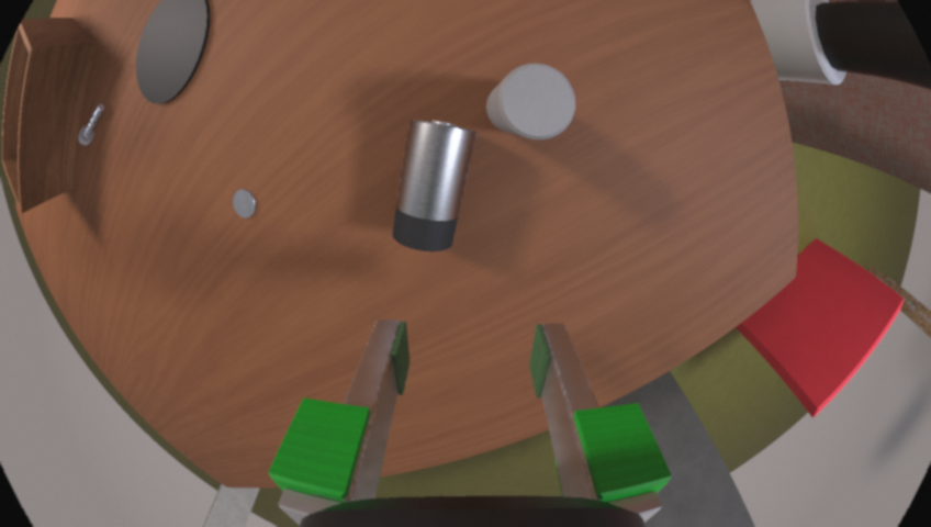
For pointing straight at the cylinder at [533, 102], is the needed shift up or down in the camera frame? Answer in a sentence.
Going by the hand-eye camera, the hand must shift toward the cylinder at [533, 102] up.
For pointing straight at the battery at [432, 184], is the needed shift up or down in the camera frame? Answer in a sentence.
Going by the hand-eye camera, the hand must shift toward the battery at [432, 184] up.
For pointing straight at the coaster at [182, 58], is the needed shift up or down in the camera frame? Answer in a sentence.
Going by the hand-eye camera, the hand must shift toward the coaster at [182, 58] up.
For pointing straight at the coin at [244, 203], is the needed shift up or down in the camera frame? Answer in a sentence.
Going by the hand-eye camera, the hand must shift toward the coin at [244, 203] up.
For pointing straight at pixel [197, 345], is the needed shift up or down in the camera frame? Answer in a sentence.
Going by the hand-eye camera, the hand must shift toward pixel [197, 345] down.
For pointing straight at pixel [226, 145], is the needed shift up or down in the camera frame? Answer in a sentence.
Going by the hand-eye camera, the hand must shift toward pixel [226, 145] up.
Should the hand be moved left or right to match up with the coin at [244, 203]? Answer in a sentence.
The coin at [244, 203] is positioned to the gripper's left.
In the photo, does the battery at [432, 184] appear to the left of the hand?
yes
